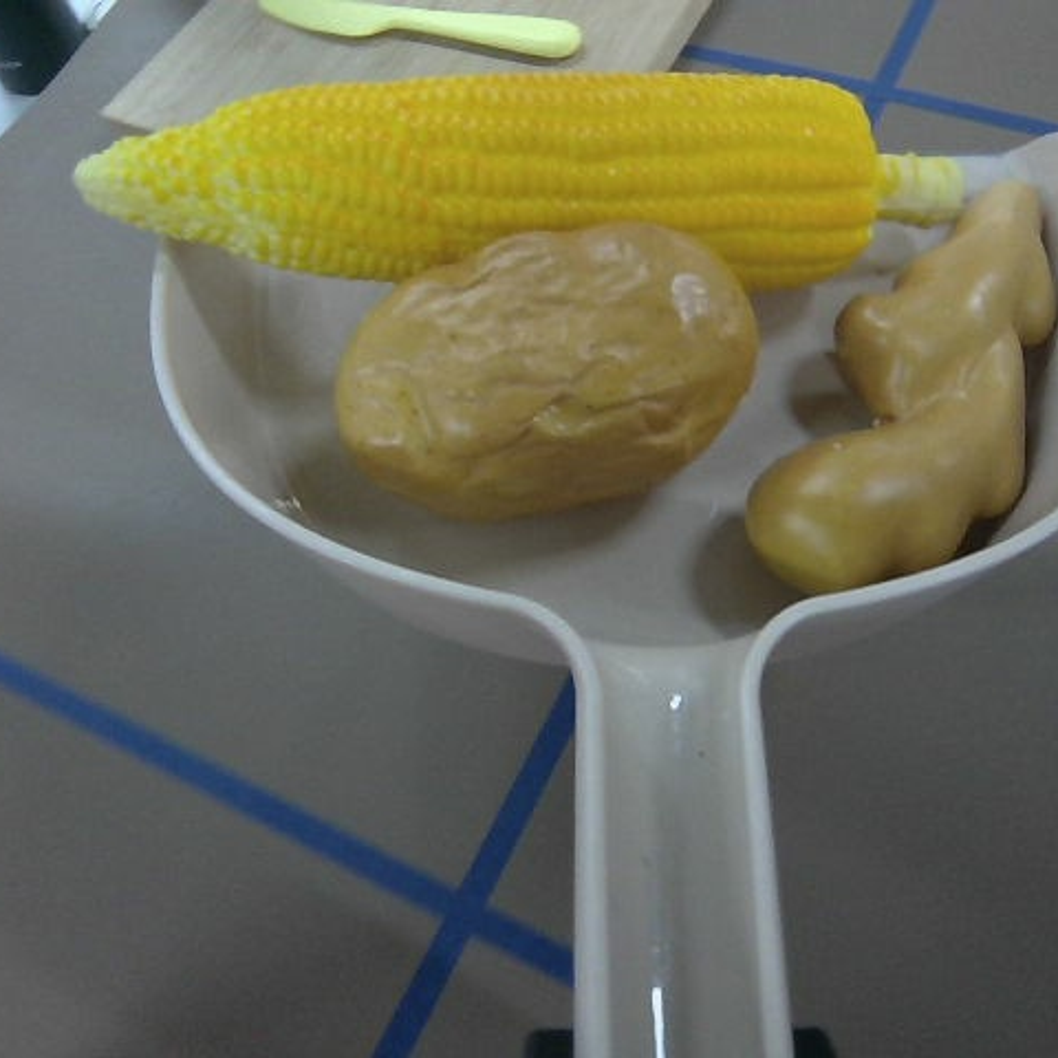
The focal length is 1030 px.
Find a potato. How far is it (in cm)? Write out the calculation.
Location: (547, 373)
Endpoints: (339, 417), (754, 324)
Span in pixels = √((754 − 339)² + (417 − 324)²) = 425 px
Physical span ≈ 8.3 cm
Distance = focal length × physical span / span in pixels = 1030 × 8.3 / 425 = 20.1 cm
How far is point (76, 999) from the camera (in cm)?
31.5
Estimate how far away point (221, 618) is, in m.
0.37
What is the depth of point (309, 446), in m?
0.22
